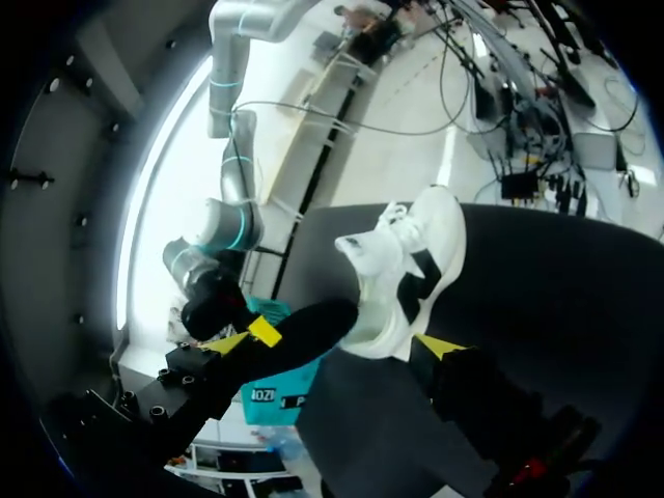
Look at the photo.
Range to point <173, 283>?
259 cm.
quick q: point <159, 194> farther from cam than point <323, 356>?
Yes.
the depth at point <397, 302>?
27 cm.
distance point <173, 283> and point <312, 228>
291 cm.
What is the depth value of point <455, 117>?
122 cm.
